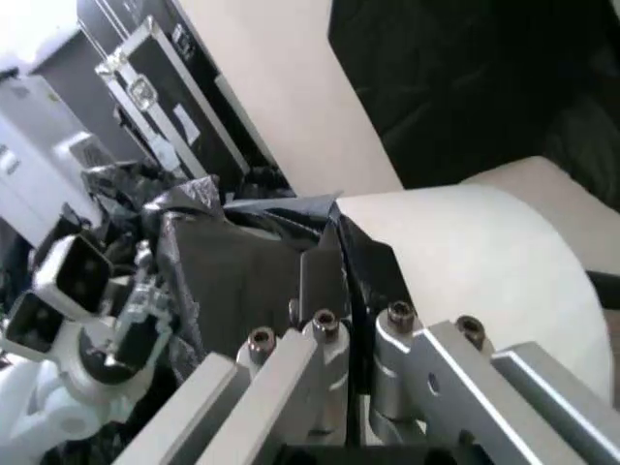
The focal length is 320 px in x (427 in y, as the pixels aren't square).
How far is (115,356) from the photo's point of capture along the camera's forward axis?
0.253 meters

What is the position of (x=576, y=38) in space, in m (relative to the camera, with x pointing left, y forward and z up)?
(-0.222, 0.254, 0.120)

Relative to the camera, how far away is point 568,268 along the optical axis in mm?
203

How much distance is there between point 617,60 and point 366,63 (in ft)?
0.794

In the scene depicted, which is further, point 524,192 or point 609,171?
point 524,192

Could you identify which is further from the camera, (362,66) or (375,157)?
(375,157)

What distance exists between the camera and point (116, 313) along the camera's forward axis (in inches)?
10.71

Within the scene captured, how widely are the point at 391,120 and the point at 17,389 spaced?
0.517m

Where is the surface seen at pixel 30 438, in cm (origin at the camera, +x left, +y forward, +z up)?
(30.9, 35.4, -17.3)

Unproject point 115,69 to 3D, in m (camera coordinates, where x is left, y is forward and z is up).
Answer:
(0.659, 1.091, 0.431)

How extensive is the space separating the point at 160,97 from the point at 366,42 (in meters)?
0.990

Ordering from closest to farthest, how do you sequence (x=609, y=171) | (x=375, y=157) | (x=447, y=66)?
(x=609, y=171), (x=447, y=66), (x=375, y=157)

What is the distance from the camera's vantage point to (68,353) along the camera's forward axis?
298 mm

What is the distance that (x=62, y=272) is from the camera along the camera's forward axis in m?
0.247

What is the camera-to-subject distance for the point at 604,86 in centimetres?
25.2

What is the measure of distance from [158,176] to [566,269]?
48.84 inches

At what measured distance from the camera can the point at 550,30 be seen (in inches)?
10.94

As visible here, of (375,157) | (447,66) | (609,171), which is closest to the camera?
(609,171)

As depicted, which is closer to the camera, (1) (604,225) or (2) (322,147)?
(1) (604,225)

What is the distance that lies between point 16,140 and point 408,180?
165.8 cm

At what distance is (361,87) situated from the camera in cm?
42.2

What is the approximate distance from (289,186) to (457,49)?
0.761 meters

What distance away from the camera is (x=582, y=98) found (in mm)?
279
